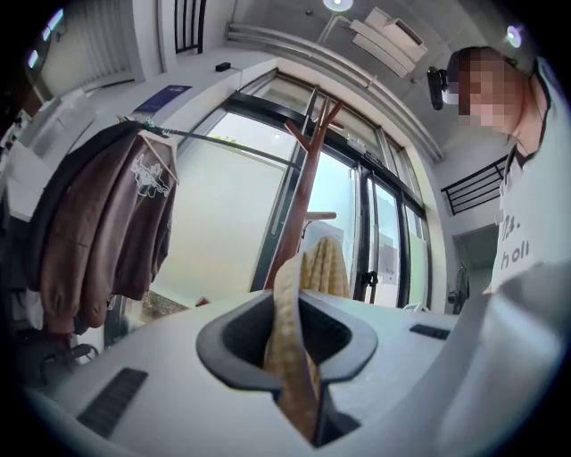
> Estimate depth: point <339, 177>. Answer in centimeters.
134.5cm
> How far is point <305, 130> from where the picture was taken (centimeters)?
127.8cm
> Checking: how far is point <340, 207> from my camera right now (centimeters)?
121.4cm
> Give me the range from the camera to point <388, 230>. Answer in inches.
53.7in
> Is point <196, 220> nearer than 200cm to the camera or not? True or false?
True
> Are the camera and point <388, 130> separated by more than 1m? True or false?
True
